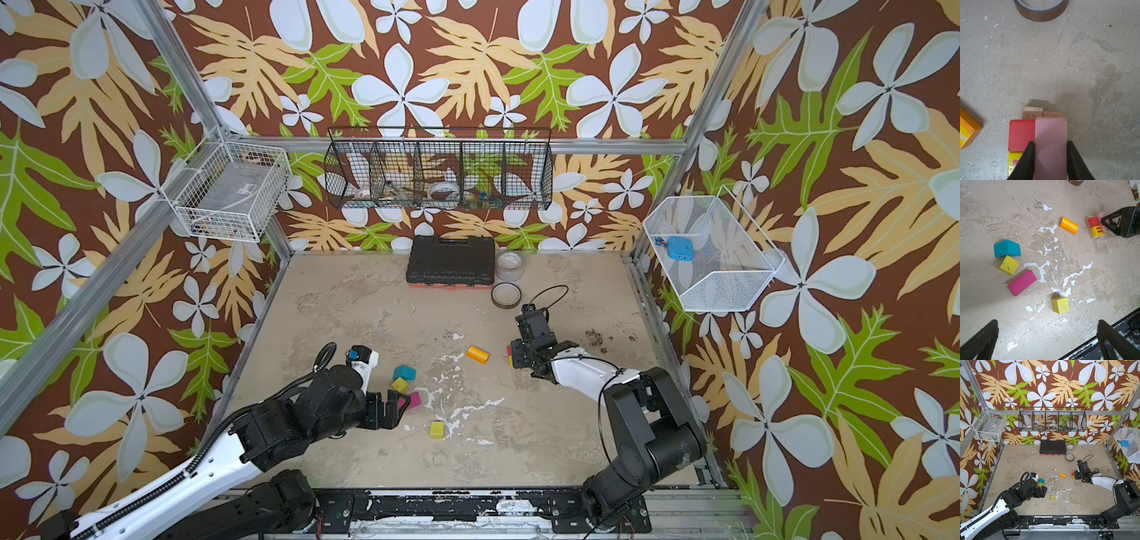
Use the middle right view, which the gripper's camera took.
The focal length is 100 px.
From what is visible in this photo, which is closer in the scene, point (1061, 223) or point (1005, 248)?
point (1005, 248)

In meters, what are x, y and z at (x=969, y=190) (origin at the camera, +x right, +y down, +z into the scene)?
(-0.187, -0.173, 0.228)

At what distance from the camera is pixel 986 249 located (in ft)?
0.728

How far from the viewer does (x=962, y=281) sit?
195 millimetres

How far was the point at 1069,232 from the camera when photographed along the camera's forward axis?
325mm

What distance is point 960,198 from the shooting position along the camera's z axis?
0.218 m

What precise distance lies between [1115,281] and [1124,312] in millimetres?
102

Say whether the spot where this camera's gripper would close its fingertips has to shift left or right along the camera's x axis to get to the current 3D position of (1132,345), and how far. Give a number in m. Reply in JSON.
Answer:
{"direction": "right", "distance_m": 0.056}

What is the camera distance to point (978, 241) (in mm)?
218

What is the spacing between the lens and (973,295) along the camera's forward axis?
19.9 cm

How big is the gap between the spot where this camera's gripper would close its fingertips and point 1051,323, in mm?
175

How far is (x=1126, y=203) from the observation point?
0.501m

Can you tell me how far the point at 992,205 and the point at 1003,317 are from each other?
24.7 cm

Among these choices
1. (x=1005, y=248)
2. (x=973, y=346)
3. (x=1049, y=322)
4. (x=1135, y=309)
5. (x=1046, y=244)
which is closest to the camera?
(x=973, y=346)

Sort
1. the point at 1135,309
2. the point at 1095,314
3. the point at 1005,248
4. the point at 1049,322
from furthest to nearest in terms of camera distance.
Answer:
the point at 1135,309
the point at 1095,314
the point at 1049,322
the point at 1005,248

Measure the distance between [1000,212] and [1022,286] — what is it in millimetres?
180

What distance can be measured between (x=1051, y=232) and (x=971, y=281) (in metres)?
0.227

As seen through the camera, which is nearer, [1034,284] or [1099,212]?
[1034,284]

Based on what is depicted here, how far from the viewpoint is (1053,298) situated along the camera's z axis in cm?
26.6

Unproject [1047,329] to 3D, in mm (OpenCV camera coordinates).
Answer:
(-6, 136, 246)

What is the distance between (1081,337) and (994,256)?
295 mm

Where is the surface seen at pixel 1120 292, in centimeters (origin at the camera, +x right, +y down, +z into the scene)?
(25.5, 7.6, 37.2)

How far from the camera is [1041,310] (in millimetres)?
248

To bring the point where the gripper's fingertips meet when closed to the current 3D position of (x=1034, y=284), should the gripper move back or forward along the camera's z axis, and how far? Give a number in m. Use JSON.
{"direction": "forward", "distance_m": 0.157}

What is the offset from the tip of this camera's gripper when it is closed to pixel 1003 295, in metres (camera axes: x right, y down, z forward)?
(-0.100, 0.001, 0.125)

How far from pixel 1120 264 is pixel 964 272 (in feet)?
1.592

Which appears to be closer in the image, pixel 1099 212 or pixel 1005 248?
pixel 1005 248
